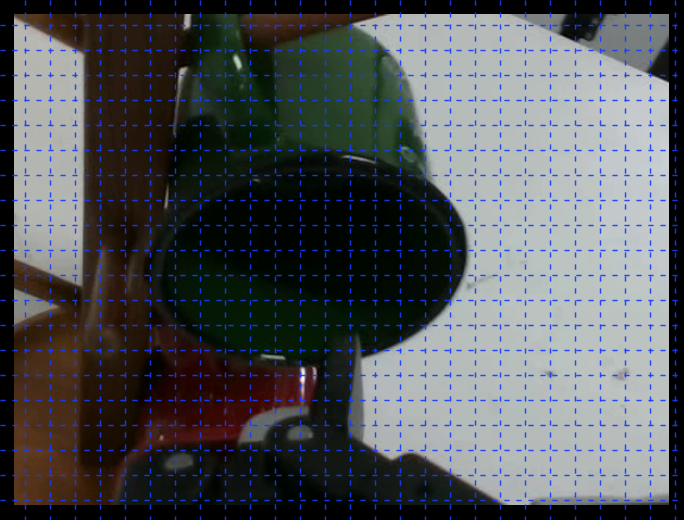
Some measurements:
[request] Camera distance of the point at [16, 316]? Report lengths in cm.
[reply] 47 centimetres.
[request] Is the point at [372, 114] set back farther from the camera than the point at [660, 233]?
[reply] No.
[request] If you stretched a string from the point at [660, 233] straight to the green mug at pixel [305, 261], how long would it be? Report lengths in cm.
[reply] 38 centimetres.
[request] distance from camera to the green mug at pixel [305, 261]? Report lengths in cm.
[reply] 30 centimetres.
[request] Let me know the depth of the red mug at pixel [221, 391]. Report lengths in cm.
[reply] 33 centimetres.
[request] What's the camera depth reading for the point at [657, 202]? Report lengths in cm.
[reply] 62 centimetres.
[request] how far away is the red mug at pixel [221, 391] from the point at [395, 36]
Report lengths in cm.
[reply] 39 centimetres.
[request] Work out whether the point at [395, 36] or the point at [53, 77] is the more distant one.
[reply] The point at [395, 36].
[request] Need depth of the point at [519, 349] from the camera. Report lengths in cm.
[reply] 52 centimetres.
